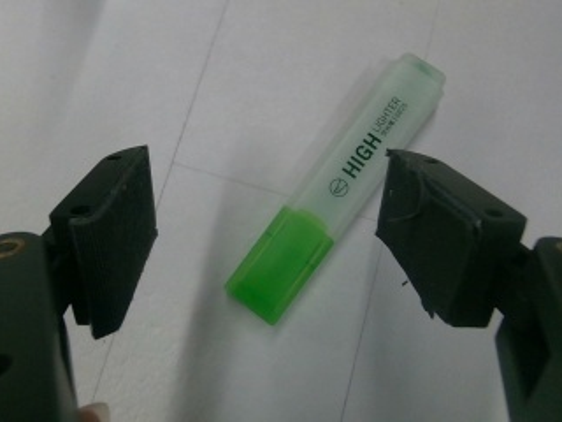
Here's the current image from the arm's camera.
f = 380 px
(1) If you measured the green highlighter @ (331,206) with a tape, what would you get along its longest side? Measure in mm.
Solution: 116 millimetres
(2) Any idea how wide the green highlighter @ (331,206) is? Measure in mm.
Solution: 22 millimetres
